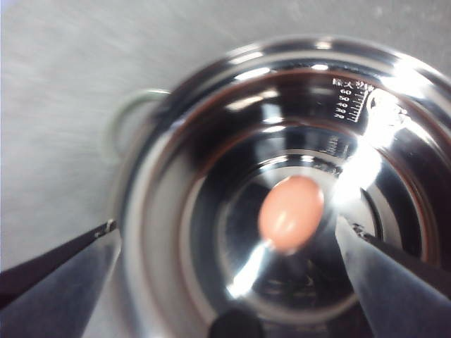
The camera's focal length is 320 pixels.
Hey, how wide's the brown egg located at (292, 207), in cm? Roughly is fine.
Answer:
6 cm
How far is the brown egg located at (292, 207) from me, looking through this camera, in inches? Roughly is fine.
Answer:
9 in
